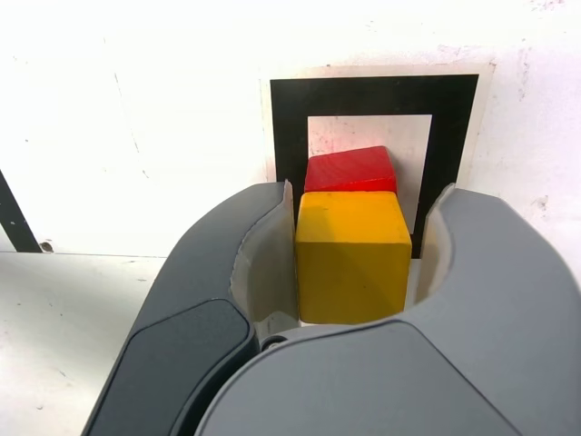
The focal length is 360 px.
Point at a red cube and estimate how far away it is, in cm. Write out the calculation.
Pixel: (349, 170)
Opposite edges: (307, 168), (394, 169)
Span in the image = sqrt((394 - 307)**2 + (169 - 168)**2) = 87 px
True span ~ 4.1 cm
Depth = focal length * true span / span in the image = 360 * 4.1 / 87 = 17.0 cm
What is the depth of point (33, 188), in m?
0.219
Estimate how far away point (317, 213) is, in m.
0.137
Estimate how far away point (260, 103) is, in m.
0.179
